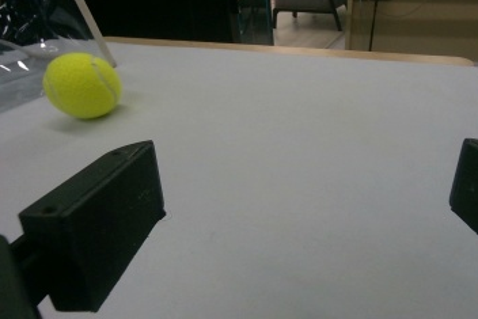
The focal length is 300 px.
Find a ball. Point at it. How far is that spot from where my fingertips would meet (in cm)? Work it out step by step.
Where the fingertips would meet: pixel (308, 173), depth ≈ 11.2 cm
Ball: pixel (82, 84), depth ≈ 28.0 cm
Forward = object depth - fingertip depth = 28.0 - 11.2 = 16.8 cm
Right of the fingertips ≈ -20.2 cm
Down from the fingertips ≈ -7.4 cm
Straight-line distance = sqrt(forward^2 + right^2 + down^2) = sqrt(16.8^2 + (-20.2)^2 + (-7.4)^2) = 27.3 cm
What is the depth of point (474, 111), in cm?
27.1
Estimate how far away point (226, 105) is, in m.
0.323
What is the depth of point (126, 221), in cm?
7.1
